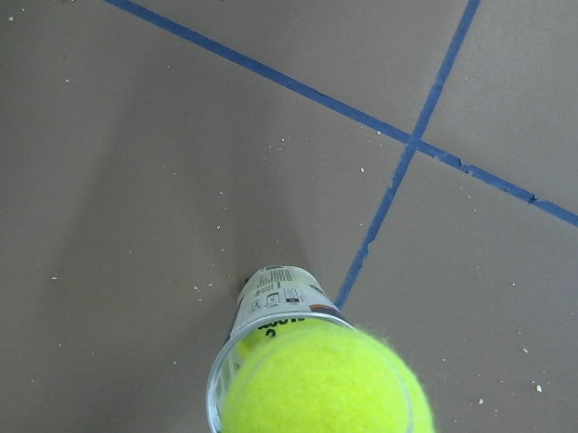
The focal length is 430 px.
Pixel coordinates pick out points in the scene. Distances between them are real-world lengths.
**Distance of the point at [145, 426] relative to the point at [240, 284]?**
15.5 centimeters

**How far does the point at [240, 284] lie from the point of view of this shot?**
39.1 centimeters

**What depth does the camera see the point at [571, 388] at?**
40.5 centimeters

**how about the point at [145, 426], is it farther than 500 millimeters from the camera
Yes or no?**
No

